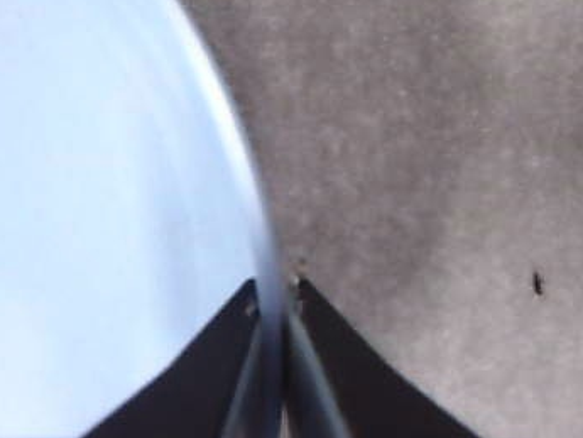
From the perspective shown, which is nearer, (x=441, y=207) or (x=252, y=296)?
(x=252, y=296)

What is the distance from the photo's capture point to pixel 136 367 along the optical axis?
163mm

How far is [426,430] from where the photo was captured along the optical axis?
0.086 meters

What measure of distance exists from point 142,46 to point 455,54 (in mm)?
94

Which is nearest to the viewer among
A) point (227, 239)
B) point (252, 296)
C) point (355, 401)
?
point (355, 401)

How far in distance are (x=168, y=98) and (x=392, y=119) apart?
0.265ft

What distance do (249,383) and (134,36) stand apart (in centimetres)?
7.4

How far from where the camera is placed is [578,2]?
0.639 ft

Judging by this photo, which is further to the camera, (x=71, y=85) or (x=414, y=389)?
(x=71, y=85)

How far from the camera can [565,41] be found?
0.641ft

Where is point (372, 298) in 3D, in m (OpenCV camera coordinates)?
(0.022, 0.021, 0.206)

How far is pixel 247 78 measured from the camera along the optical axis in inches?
8.62

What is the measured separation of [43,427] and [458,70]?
5.33 inches

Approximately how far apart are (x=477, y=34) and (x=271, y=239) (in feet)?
0.358

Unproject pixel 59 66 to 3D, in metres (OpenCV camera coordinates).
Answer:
(-0.048, -0.031, 0.155)

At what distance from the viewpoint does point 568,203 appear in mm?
194

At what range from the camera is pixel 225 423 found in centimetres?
8.7

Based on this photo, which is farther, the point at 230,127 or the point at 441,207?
the point at 441,207

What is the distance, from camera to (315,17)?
0.702 feet

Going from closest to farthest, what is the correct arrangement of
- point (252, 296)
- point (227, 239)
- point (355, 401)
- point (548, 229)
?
1. point (355, 401)
2. point (252, 296)
3. point (227, 239)
4. point (548, 229)

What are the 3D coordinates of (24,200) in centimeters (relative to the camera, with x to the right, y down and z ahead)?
(-5.9, -0.4, 16.8)

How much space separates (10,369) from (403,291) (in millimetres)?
98

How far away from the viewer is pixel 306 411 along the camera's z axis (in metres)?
0.107
